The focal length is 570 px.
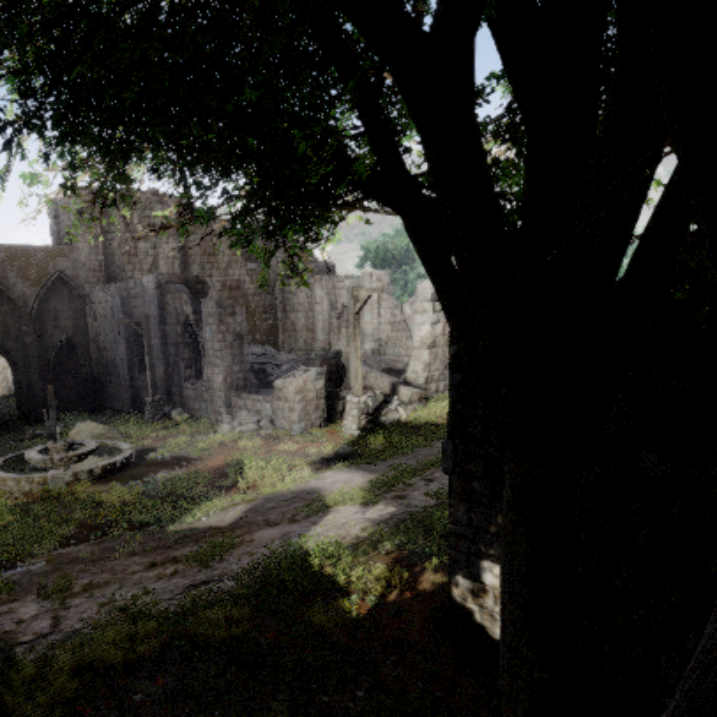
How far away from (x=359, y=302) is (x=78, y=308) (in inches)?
869

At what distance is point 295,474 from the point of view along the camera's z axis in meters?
14.0

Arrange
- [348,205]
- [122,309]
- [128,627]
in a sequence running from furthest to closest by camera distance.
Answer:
[122,309] > [128,627] > [348,205]

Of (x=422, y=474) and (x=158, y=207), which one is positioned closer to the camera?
(x=422, y=474)

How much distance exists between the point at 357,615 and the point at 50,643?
4336 millimetres

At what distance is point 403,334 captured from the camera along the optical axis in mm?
34503

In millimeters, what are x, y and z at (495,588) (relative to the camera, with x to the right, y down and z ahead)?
(1646, 2843, 7057)

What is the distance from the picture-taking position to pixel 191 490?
13.7 m

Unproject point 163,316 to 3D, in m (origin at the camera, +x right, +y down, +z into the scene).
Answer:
(-9.18, -1.92, 25.67)

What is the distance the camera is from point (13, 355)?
2930 centimetres

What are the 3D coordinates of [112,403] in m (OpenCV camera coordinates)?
(-14.82, 2.73, 32.20)

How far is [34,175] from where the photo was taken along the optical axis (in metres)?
4.34

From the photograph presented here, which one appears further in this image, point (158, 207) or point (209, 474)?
point (158, 207)

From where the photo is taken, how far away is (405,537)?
1036 centimetres

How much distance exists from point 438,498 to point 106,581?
269 inches

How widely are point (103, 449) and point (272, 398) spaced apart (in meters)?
6.09

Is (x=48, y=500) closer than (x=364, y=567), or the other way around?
(x=364, y=567)

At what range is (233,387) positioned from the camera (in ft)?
73.4

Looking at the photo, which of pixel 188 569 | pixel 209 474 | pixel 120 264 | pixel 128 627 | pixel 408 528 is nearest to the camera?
pixel 128 627

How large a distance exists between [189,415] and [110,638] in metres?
16.0

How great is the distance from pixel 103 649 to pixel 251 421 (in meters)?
13.5

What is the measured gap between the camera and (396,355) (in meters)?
35.0

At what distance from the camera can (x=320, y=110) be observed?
19.4 feet
